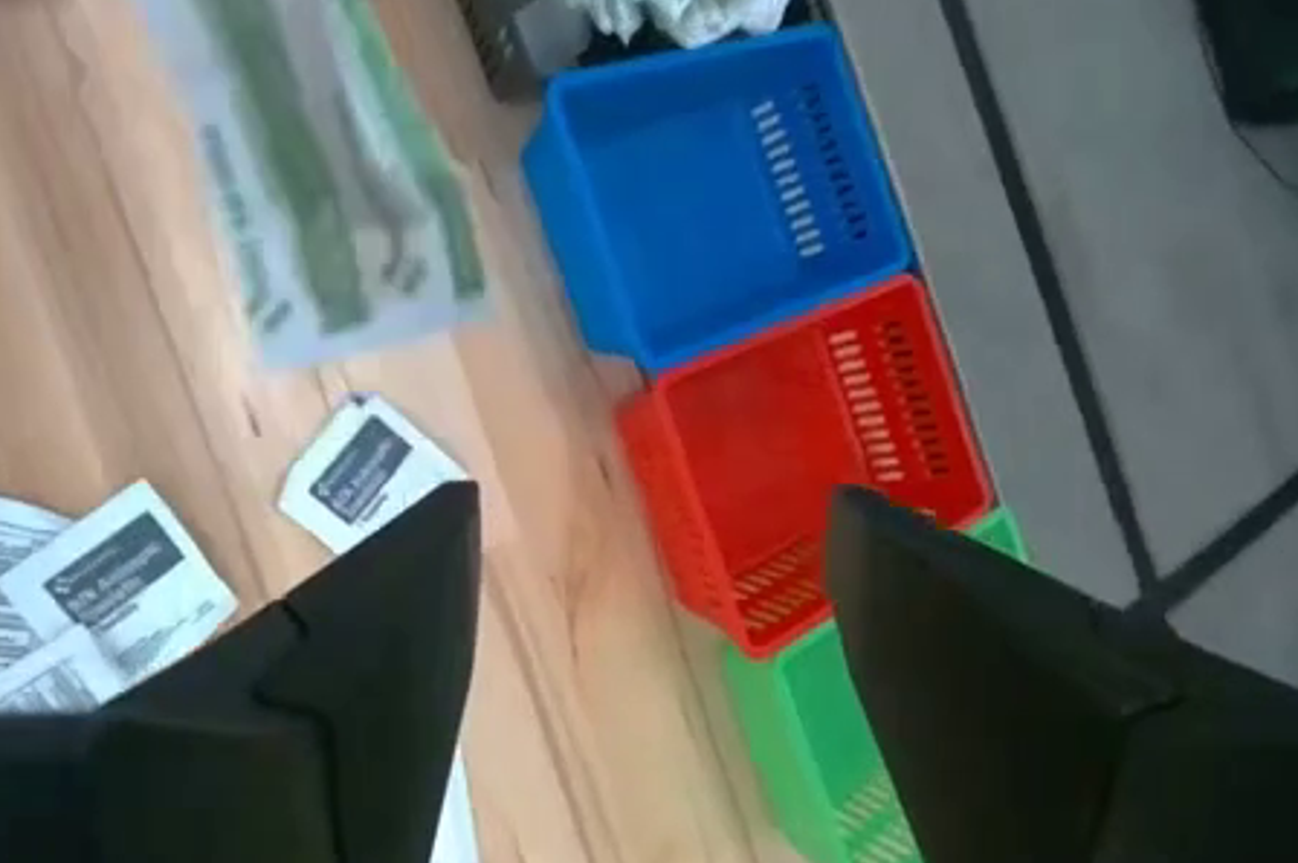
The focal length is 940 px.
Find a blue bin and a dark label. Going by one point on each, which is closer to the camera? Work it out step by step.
Blue bin: at (702, 152), depth ≈ 43.7 cm
Dark label: at (363, 470), depth ≈ 34.3 cm
Compare the depths: 34.3 < 43.7
Answer: dark label
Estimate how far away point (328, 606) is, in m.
0.074
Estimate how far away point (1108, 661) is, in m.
0.065
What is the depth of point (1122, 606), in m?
1.914
